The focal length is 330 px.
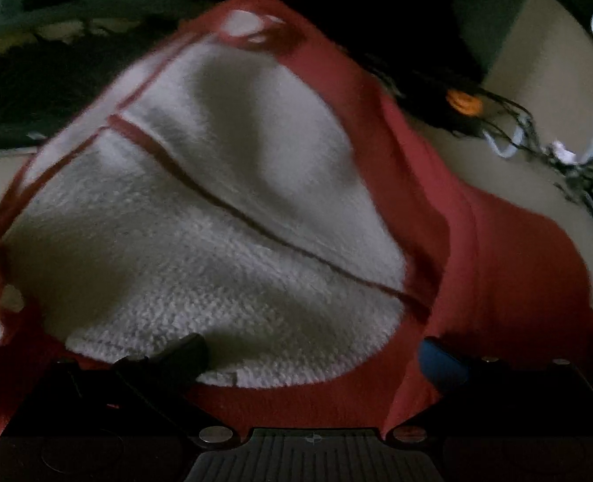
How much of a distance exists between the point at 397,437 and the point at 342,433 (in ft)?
0.039

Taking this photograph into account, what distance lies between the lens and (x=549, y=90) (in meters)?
0.421

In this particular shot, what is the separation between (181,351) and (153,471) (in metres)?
0.063

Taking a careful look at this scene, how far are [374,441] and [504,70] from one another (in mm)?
571

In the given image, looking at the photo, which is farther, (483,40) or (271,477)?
(483,40)

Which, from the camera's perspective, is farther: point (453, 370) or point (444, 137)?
point (444, 137)

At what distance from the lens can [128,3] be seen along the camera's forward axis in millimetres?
206

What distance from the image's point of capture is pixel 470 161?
42.4 cm

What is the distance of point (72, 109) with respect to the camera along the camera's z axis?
0.215 meters

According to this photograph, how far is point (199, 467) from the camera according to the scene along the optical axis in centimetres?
5.0

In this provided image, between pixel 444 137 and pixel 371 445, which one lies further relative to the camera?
pixel 444 137

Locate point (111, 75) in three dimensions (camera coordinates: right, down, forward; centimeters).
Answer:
(-16.7, -15.1, 23.5)

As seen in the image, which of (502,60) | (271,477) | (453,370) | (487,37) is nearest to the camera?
(271,477)

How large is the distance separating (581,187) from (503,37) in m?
0.541

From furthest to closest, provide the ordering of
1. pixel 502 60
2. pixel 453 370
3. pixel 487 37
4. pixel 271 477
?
pixel 502 60
pixel 487 37
pixel 453 370
pixel 271 477

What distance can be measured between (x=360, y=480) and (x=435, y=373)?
0.072 m

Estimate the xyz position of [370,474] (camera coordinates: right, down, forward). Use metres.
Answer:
(0.013, 0.042, 0.048)

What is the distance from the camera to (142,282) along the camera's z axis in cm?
14.6

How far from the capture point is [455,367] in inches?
3.72

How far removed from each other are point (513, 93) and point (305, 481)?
0.620 metres

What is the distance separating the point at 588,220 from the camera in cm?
53.6

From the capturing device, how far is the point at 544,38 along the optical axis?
339 mm

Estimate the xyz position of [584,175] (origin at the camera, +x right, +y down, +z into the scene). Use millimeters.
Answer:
(675, -168, 542)
